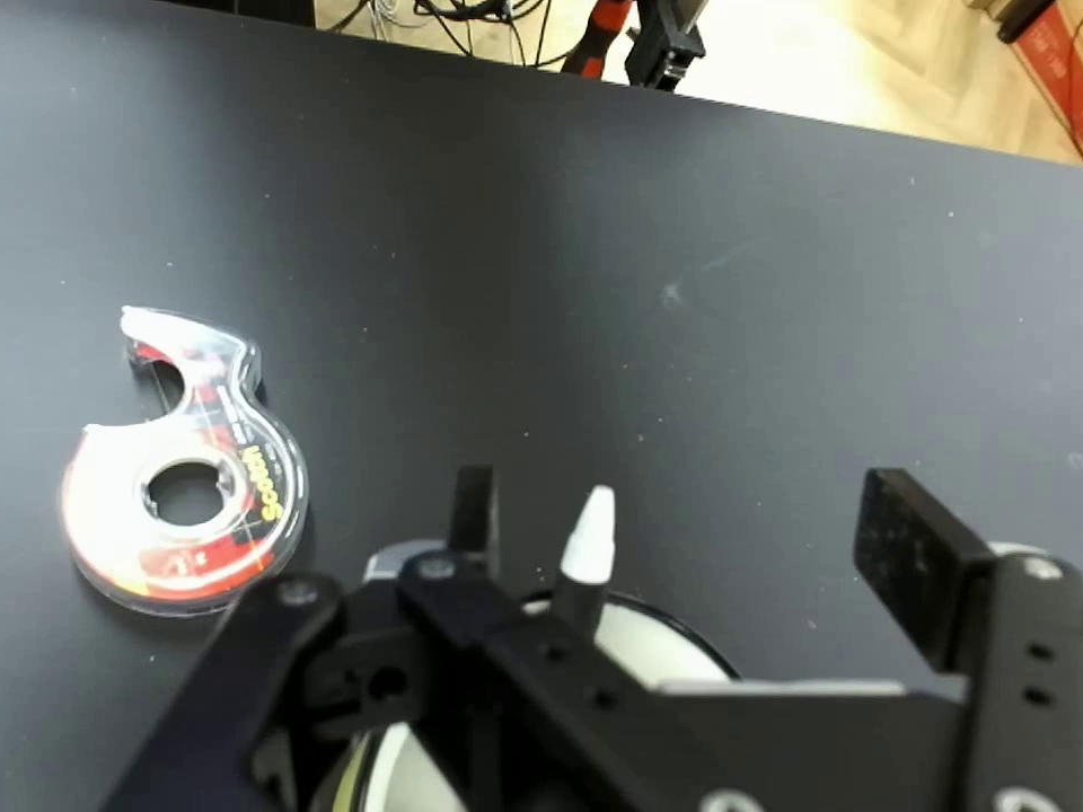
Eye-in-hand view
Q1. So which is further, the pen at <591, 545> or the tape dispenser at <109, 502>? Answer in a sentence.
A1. Ranking the pen at <591, 545> and the tape dispenser at <109, 502> by depth, the farther comes out as the tape dispenser.

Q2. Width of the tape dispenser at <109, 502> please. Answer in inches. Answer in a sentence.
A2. The physical width of the tape dispenser at <109, 502> comes out to 2.6 inches.

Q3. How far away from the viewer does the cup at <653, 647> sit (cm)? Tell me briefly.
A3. The cup at <653, 647> sits 18.2 centimeters from the camera.

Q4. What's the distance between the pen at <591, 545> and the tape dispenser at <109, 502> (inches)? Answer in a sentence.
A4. The straight-line distance between the pen at <591, 545> and the tape dispenser at <109, 502> is 5.5 inches.

